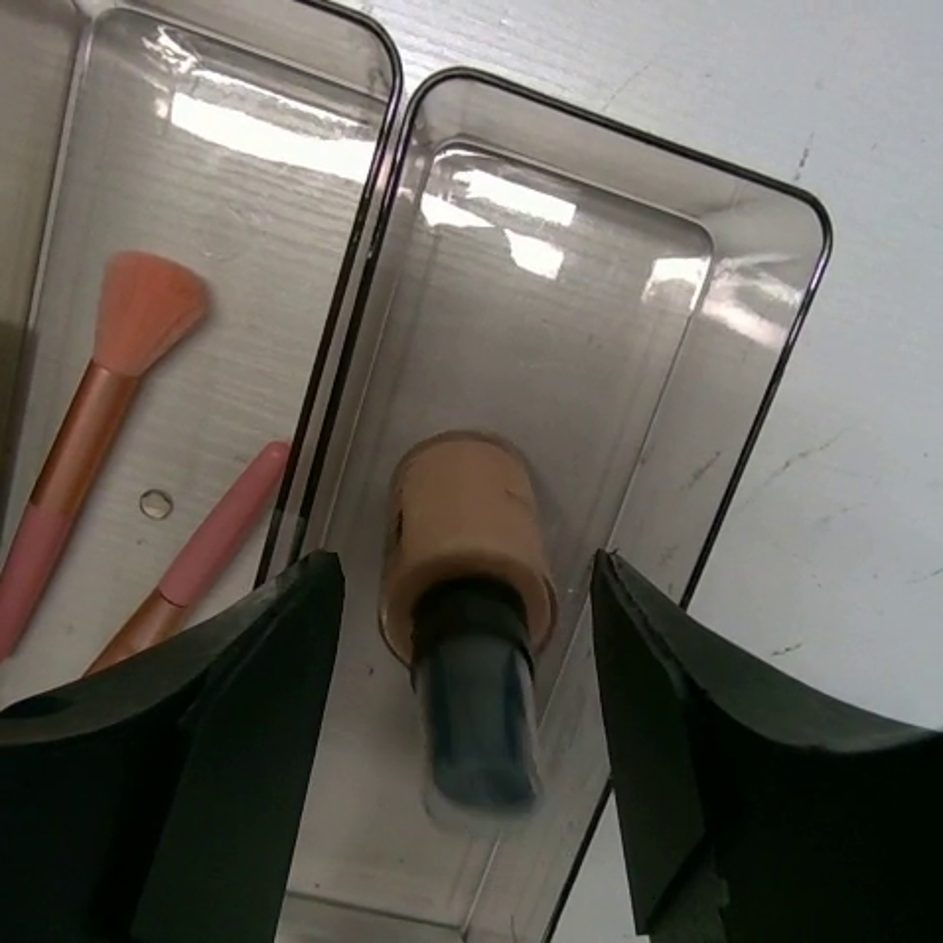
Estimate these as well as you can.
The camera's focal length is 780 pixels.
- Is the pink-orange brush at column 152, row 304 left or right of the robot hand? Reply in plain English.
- Relative to the gripper, the pink-orange brush at column 152, row 304 is on the left.
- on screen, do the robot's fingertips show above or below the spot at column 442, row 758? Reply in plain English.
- In the photo, the robot's fingertips are above the spot at column 442, row 758.
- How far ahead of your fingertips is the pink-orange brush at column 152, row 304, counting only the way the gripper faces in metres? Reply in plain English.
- Ignoring sideways offset, the pink-orange brush at column 152, row 304 is ahead of the fingertips along the approach axis by 0.064 metres.
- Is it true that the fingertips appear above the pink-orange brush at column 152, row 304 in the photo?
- No.
